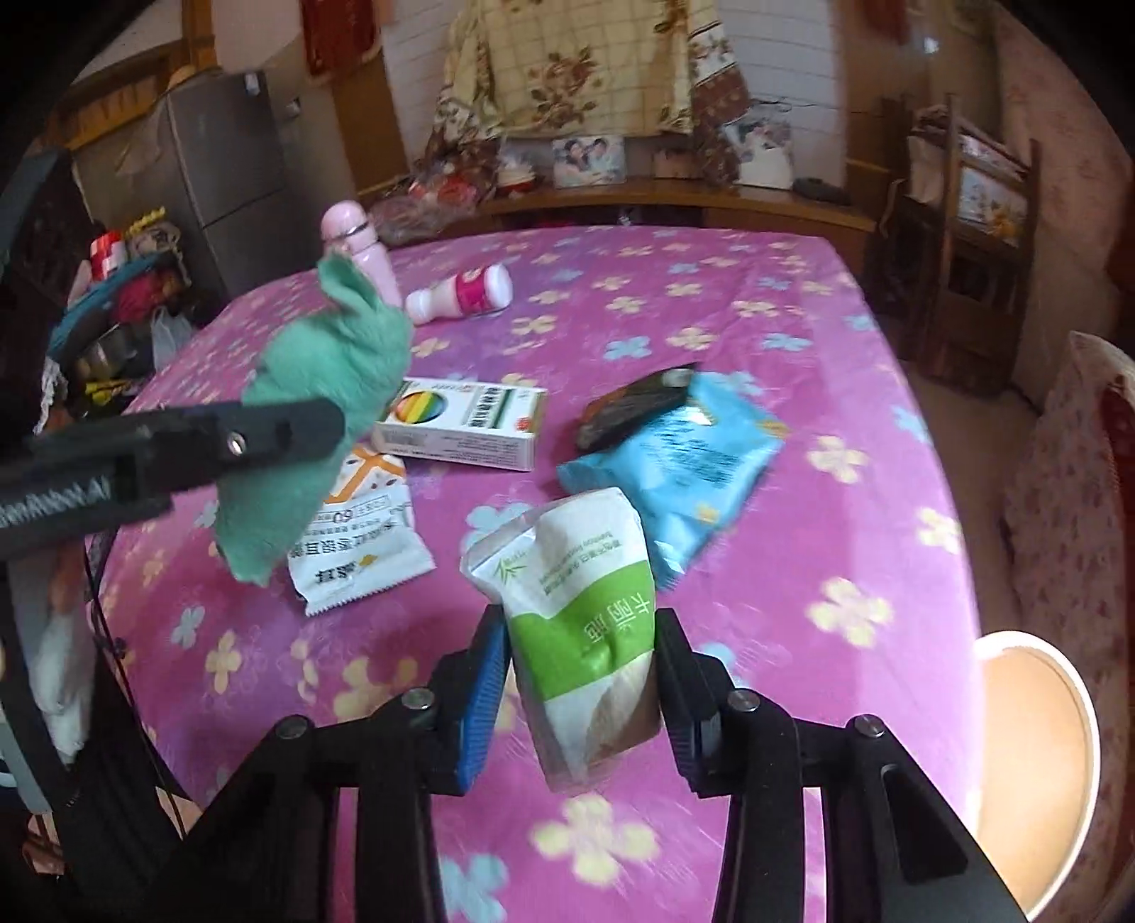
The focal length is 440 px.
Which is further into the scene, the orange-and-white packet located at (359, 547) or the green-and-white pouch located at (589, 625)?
The orange-and-white packet, by depth.
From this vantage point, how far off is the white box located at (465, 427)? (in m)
0.245 m.
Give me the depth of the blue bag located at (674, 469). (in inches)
8.4 in or so.
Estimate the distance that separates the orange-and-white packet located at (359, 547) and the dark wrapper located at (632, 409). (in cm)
approx 16.7 cm
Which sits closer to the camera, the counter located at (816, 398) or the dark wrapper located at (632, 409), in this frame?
Looks like the dark wrapper.
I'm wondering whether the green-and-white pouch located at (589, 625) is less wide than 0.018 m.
nope
